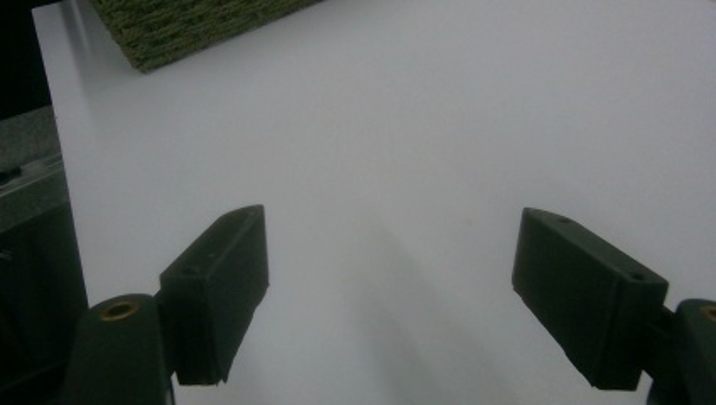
I need to know which is nearer the camera, the spot at pixel (397, 314) or the spot at pixel (168, 248). Reply in plain English.
Of the spot at pixel (397, 314) and the spot at pixel (168, 248), the shallower in depth is the spot at pixel (397, 314).
How far away from the viewer does the spot at pixel (254, 34) sit? Reply in plain English.
The spot at pixel (254, 34) is at a depth of 33.1 cm.
At what distance from the camera does the spot at pixel (31, 289) appear? Reply in plain English.
In this image, the depth of the spot at pixel (31, 289) is roughly 20.2 cm.
Tell me which of the spot at pixel (618, 368) and the spot at pixel (281, 203) sits nearer to the lens. Reply in plain English.
Between the spot at pixel (618, 368) and the spot at pixel (281, 203), the one that comes first in depth is the spot at pixel (618, 368).
Need depth of the spot at pixel (309, 66) from the camera. Reply in plain English.
From the lens, the spot at pixel (309, 66) is about 29.6 cm away.
